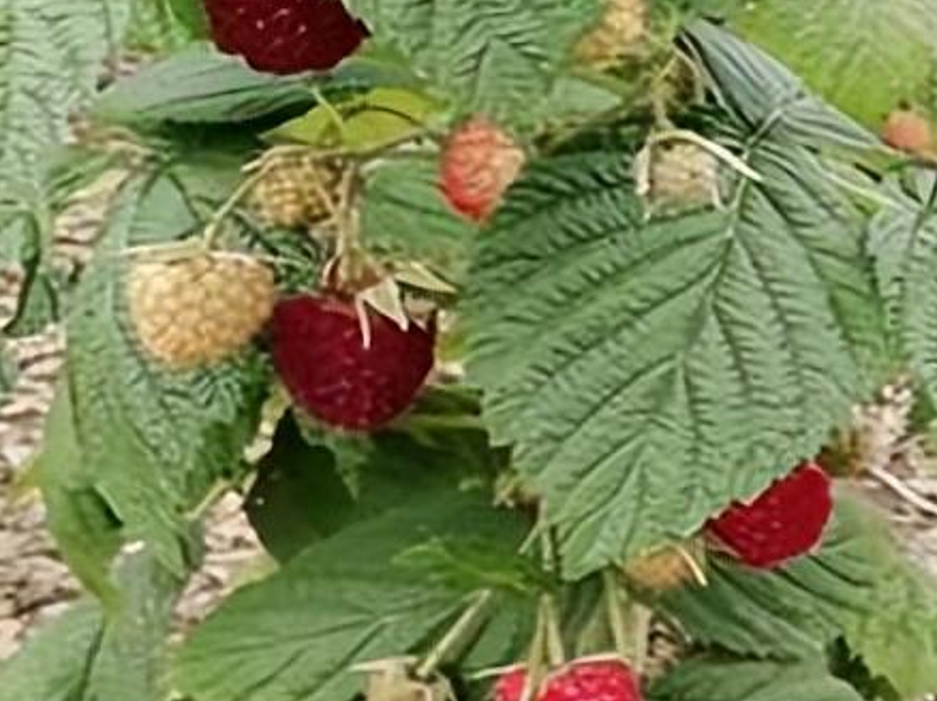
- For my lab report, what is the width of the unripe raspberry at column 195, row 304, in mm? Just the number.
= 14
- What's the distance to the unripe raspberry at column 195, row 304 from the camera position, in mm? Just the number.
= 422
